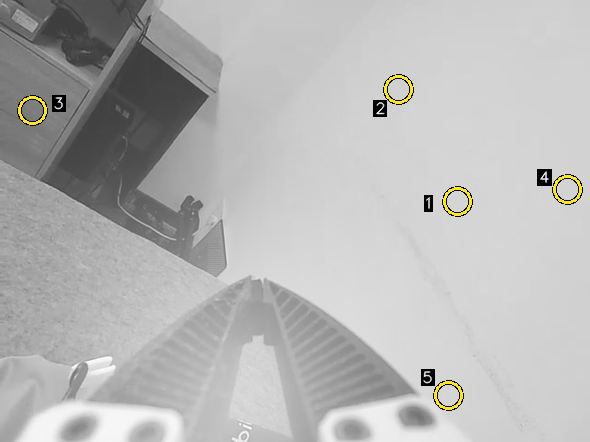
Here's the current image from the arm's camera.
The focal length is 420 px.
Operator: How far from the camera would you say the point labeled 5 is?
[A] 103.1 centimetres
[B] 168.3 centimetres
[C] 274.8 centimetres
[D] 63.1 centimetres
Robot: D
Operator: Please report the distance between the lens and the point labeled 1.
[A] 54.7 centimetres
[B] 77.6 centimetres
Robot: B
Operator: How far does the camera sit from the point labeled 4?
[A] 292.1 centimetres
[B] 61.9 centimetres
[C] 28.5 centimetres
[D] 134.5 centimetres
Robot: B
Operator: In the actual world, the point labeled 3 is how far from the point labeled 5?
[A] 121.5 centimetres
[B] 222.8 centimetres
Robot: A
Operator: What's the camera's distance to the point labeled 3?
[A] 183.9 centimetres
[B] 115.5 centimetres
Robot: B
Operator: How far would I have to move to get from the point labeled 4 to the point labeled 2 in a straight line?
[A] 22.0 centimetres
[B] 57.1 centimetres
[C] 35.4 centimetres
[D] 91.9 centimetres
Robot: B
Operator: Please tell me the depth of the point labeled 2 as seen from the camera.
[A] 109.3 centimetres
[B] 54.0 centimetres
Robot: A
